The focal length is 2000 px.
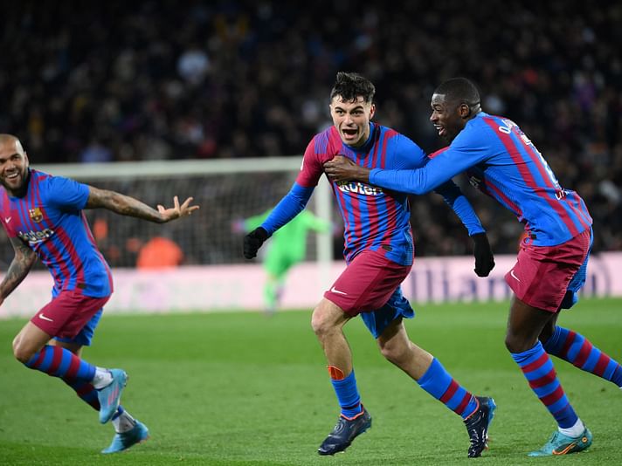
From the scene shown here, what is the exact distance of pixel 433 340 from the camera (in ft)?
80.3

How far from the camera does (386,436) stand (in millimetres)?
13218

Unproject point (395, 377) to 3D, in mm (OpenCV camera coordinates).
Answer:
(813, 1395, 19295)

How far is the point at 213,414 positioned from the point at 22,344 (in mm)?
3212

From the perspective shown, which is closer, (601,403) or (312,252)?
(601,403)

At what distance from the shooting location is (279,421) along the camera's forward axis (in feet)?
48.8

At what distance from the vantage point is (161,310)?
35.3m

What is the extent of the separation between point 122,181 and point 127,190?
218 millimetres

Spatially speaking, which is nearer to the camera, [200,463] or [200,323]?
[200,463]

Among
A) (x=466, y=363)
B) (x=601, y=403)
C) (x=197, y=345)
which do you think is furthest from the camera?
(x=197, y=345)

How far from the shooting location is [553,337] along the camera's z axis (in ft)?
40.0

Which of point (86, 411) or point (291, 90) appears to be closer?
point (86, 411)

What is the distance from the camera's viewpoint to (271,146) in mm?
39814

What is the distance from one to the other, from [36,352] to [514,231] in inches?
936

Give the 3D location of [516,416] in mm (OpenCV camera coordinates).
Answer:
(1462, 1307, 14208)

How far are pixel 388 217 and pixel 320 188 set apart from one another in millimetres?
24443

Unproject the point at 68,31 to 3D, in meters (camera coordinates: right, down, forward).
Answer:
(-5.44, -4.51, 44.85)

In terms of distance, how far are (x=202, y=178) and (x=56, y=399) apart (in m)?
19.4

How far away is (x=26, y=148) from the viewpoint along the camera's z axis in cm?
3976

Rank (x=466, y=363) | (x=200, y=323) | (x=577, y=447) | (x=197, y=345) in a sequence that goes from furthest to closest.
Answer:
1. (x=200, y=323)
2. (x=197, y=345)
3. (x=466, y=363)
4. (x=577, y=447)

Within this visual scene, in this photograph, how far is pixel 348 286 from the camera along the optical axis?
11.5 metres

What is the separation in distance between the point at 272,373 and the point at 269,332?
750 centimetres

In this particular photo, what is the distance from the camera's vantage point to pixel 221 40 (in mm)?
44379
